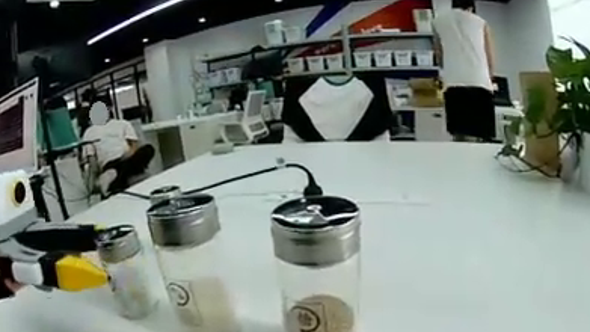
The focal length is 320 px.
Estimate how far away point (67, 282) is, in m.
0.226
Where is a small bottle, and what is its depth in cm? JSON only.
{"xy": [316, 231], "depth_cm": 16.7}
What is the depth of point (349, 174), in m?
0.699
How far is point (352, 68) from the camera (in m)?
4.325
